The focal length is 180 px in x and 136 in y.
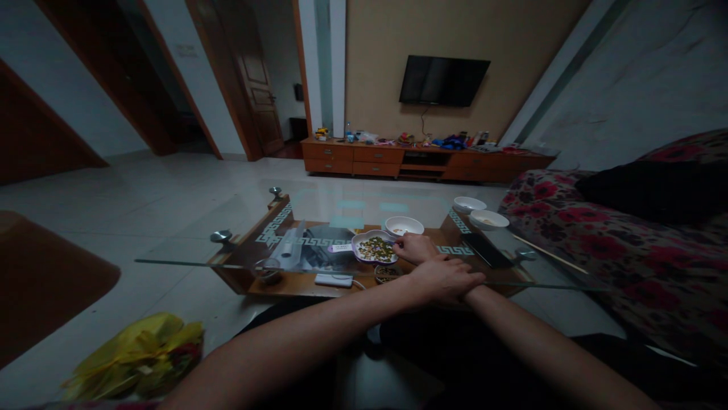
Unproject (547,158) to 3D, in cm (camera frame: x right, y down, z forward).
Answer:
(201.8, -67.2, 191.3)

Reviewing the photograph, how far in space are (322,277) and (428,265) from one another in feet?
1.814

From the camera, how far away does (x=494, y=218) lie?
0.663 meters

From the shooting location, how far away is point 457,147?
189.6 centimetres

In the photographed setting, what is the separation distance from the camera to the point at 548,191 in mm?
1029

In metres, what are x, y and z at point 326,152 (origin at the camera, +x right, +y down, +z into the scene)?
(-0.356, -0.729, 1.811)

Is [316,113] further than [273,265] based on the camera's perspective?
Yes

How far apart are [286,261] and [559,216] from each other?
1.442 m

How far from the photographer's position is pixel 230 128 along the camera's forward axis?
211.9cm

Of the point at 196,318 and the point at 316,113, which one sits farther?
the point at 316,113

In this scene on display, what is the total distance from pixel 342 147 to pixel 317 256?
1.488 m

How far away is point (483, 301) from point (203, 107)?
3052mm

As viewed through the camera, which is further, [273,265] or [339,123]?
[339,123]

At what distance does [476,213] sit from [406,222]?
31.5cm

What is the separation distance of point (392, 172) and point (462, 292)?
182.5 centimetres

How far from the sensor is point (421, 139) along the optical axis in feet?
6.593

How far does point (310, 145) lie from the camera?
1805mm

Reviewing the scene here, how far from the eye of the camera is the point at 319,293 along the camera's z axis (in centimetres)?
69.5

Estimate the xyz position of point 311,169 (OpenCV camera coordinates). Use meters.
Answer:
(-0.549, -0.536, 1.949)

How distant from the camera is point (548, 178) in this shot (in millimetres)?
1070

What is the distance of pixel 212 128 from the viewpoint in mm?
2132
